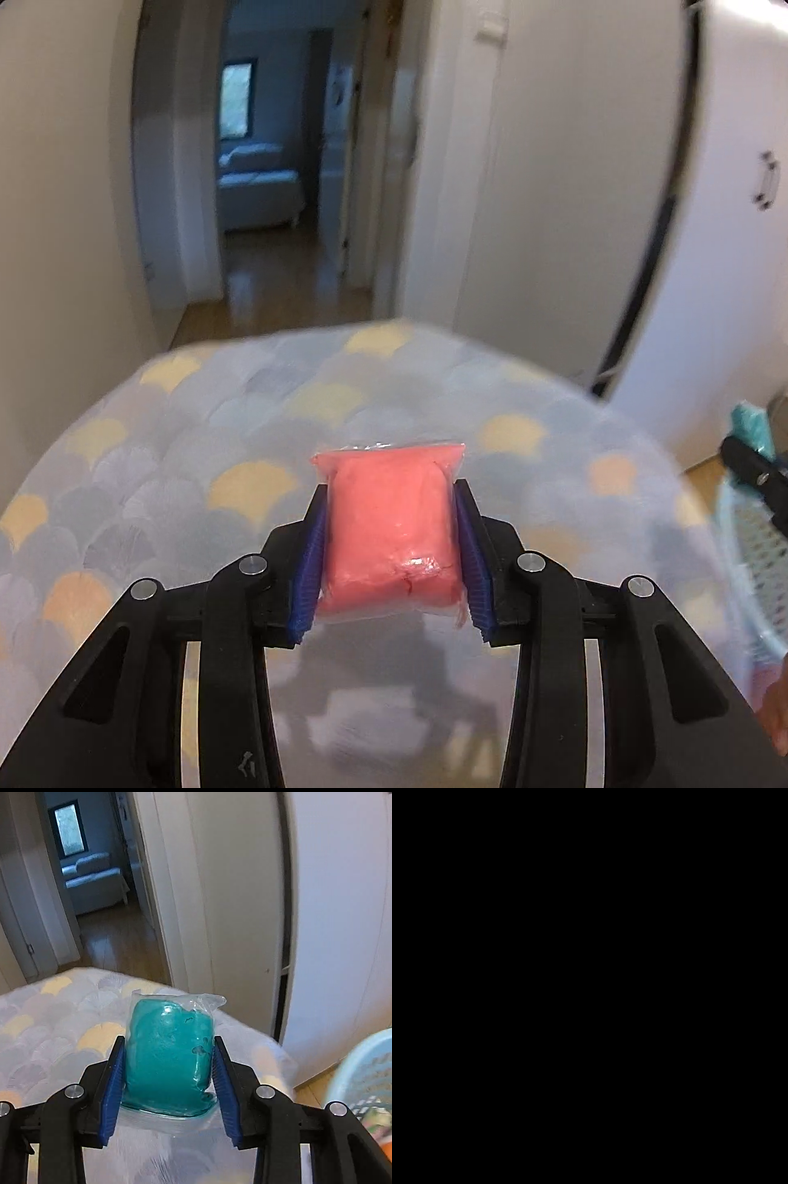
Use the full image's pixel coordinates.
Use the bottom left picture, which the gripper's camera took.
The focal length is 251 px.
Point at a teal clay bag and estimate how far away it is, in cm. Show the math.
Position in the image: (170, 1058)
Edges: (125, 1050), (212, 1058)
Apparent span = √((212 − 125)² + (1058 − 1050)²) = 87 px
True span ≈ 4.0 cm
Distance from the camera = focal length × true span / apparent span = 251 × 4.0 / 87 = 11.5 cm
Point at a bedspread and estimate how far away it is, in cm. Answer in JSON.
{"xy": [29, 1041], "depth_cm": 27.8}
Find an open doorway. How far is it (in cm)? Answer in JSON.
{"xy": [90, 883], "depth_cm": 328.6}
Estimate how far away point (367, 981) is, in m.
0.602
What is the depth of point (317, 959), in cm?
48.7
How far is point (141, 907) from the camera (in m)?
3.113
